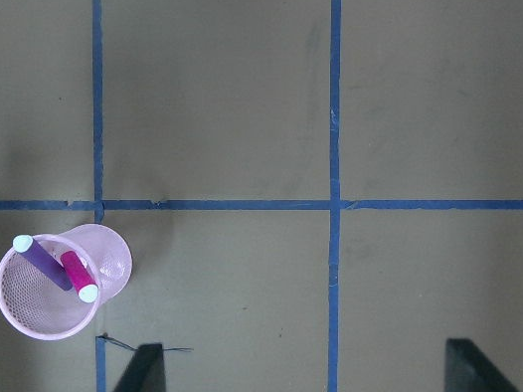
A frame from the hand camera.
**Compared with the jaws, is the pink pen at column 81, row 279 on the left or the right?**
I'd say left.

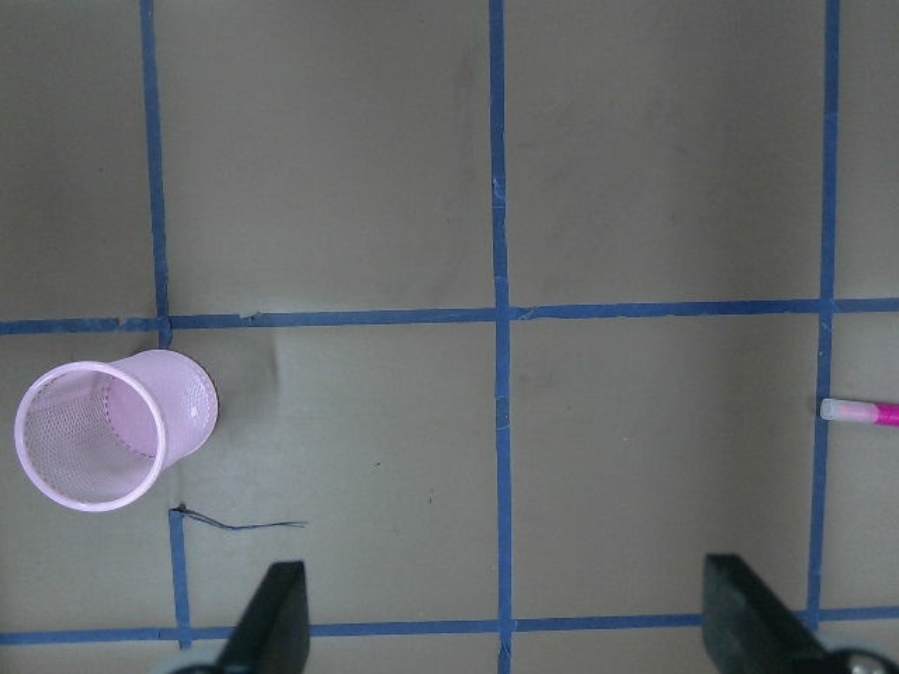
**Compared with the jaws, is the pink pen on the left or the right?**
I'd say right.

